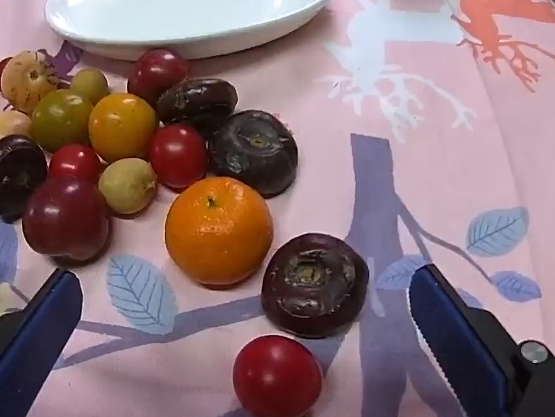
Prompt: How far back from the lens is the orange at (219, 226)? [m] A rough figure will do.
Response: about 0.15 m

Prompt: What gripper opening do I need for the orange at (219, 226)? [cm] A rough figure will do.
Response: about 4 cm

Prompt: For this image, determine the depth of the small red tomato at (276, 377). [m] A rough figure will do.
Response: about 0.11 m

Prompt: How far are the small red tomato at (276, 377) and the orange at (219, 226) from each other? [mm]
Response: about 60 mm

